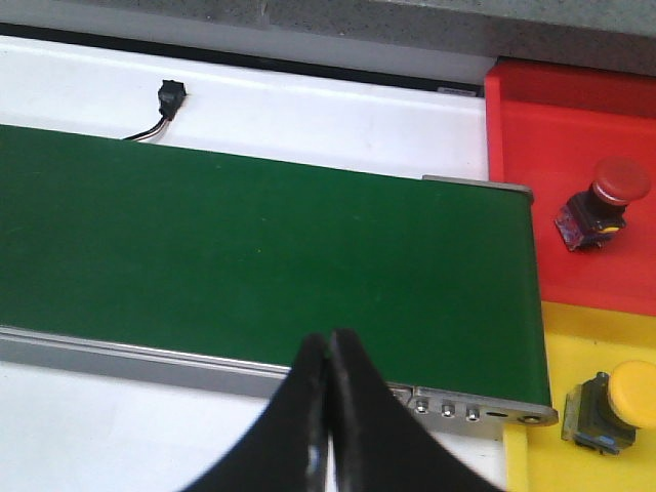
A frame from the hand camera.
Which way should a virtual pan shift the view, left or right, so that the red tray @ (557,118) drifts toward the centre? Right
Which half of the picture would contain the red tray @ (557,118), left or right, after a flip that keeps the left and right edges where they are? Right
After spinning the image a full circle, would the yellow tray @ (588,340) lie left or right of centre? Right
